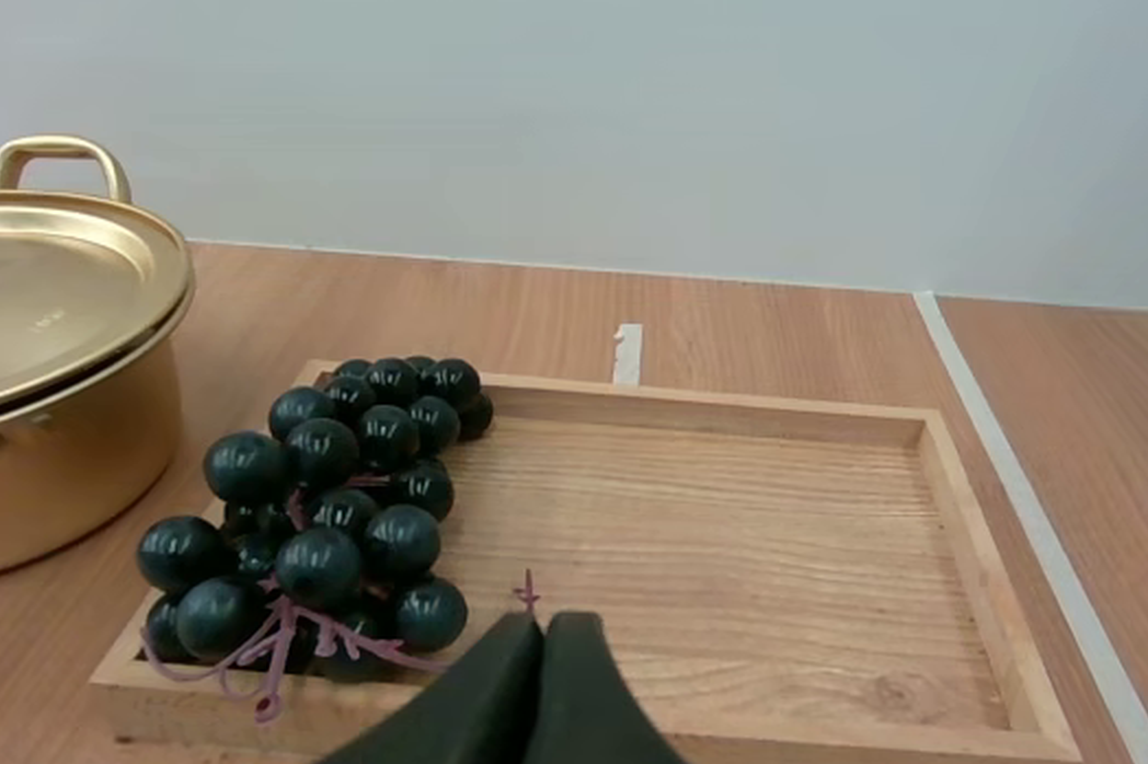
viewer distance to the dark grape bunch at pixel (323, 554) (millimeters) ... 215
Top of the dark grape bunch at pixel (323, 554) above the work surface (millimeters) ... 66
